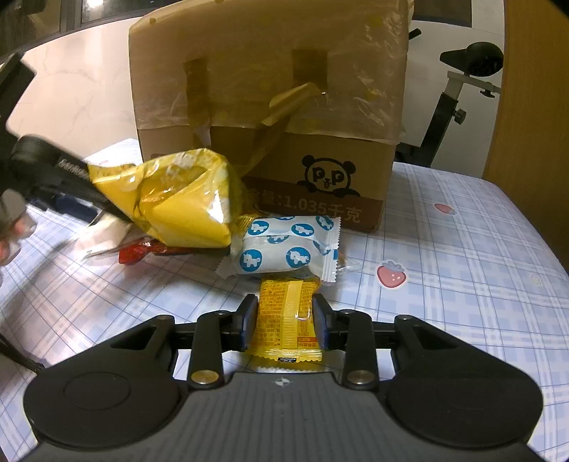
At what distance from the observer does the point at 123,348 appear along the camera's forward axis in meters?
0.067

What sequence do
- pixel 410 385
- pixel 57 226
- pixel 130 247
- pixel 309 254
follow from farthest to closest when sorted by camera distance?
pixel 57 226, pixel 130 247, pixel 309 254, pixel 410 385

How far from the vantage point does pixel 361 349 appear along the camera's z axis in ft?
0.227

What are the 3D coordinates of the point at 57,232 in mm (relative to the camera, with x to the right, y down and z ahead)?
(-286, -5, 250)

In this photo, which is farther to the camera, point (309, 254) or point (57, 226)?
point (57, 226)

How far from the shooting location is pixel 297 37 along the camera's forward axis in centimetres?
16.6

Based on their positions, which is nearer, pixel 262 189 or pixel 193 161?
pixel 193 161

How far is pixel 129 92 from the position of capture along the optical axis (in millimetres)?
885

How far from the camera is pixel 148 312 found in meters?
0.166

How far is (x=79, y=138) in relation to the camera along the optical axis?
844mm

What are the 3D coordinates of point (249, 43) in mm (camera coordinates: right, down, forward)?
(-27, -162, 181)

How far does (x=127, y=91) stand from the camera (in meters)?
0.876

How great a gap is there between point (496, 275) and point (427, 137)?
80.3 centimetres

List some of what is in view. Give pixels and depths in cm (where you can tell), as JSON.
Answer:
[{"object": "taped cardboard box", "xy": [270, 107], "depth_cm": 17.7}, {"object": "wooden door panel", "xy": [533, 89]}, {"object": "exercise bike", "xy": [456, 91], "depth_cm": 64.3}, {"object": "bench", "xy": [462, 284], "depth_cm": 18.3}]

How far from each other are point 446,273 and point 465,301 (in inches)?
1.35

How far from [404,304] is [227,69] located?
243 millimetres

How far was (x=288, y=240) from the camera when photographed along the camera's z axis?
0.186 m

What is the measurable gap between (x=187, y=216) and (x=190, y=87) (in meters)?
0.160
